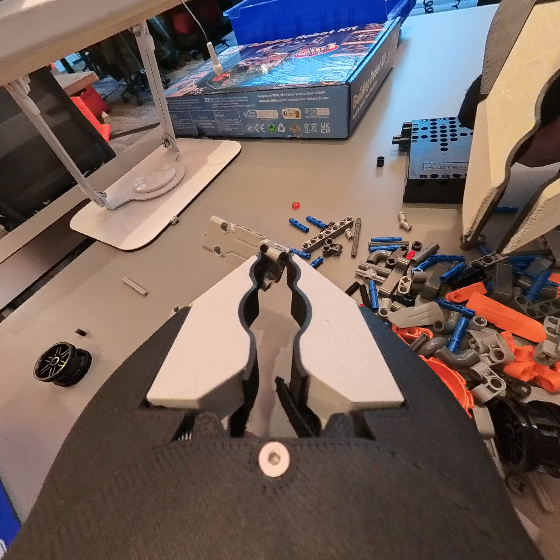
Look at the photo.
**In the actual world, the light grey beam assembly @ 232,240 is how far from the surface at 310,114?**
24.9 cm

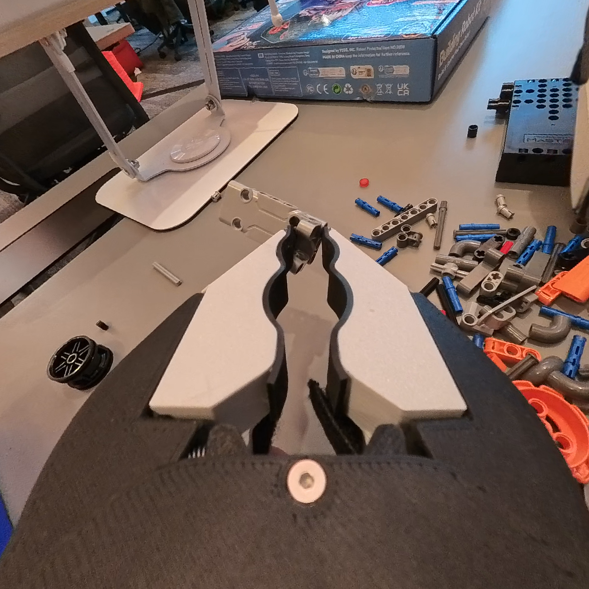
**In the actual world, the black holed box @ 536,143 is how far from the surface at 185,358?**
25.4 cm

